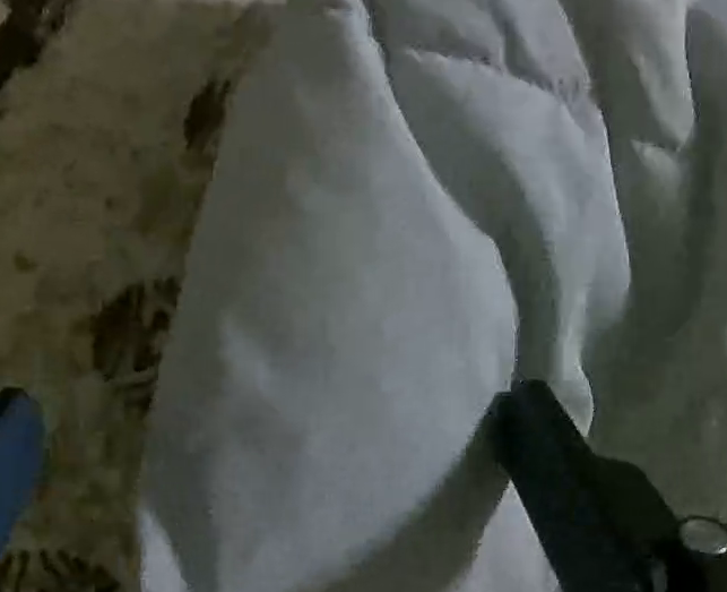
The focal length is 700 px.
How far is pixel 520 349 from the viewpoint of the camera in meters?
0.12

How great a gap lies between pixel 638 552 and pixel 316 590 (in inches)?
2.15

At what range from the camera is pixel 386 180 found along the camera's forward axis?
0.11m

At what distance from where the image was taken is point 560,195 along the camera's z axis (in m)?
0.12

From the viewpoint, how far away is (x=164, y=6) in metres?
0.27

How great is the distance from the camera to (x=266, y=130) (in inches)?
4.43

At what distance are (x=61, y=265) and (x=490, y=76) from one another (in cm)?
16.1

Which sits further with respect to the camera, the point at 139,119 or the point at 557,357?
the point at 139,119

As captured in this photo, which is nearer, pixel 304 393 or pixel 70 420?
pixel 304 393

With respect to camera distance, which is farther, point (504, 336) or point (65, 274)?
point (65, 274)

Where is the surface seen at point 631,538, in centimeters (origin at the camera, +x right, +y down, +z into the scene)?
(3.2, 2.9, 7.5)

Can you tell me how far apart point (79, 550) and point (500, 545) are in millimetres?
116

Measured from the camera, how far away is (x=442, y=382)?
0.11 m

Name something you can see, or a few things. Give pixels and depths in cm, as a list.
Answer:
- folded pale jacket (664, 173): 12.3 cm

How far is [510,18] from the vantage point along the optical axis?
11.7 centimetres

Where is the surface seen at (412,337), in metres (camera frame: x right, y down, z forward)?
(0.007, 0.006, 0.106)

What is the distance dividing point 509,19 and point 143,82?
0.598 feet

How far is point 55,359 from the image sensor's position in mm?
202
